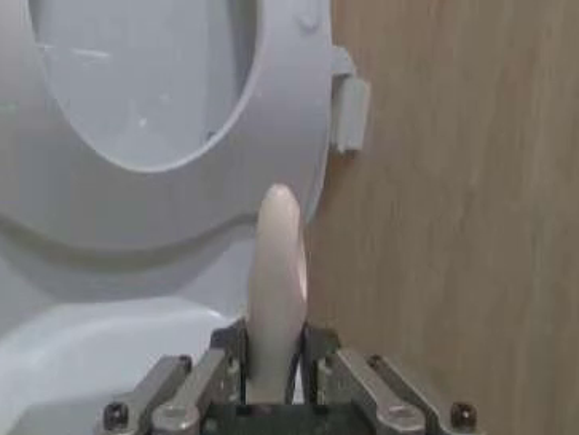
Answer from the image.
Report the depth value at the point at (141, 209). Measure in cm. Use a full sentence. The camera's distance to the point at (141, 209) comes out to 43.2 centimetres.
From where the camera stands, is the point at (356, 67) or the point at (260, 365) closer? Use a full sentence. When the point at (356, 67) and the point at (260, 365) are compared by distance to the camera, the closer is the point at (260, 365).
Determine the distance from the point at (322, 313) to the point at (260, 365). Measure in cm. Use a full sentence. Going straight from the point at (322, 313) to the point at (260, 365) covers 81.1 centimetres.
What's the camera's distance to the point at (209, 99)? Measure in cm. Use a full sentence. The camera sees the point at (209, 99) at a depth of 50.6 centimetres.
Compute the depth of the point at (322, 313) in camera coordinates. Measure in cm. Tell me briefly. The point at (322, 313) is at a depth of 98.2 centimetres.
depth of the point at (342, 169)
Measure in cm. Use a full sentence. The camera's distance to the point at (342, 169) comes out to 94.3 centimetres.
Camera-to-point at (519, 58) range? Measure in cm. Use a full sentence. Judging by eye, the point at (519, 58) is 68.9 centimetres from the camera.
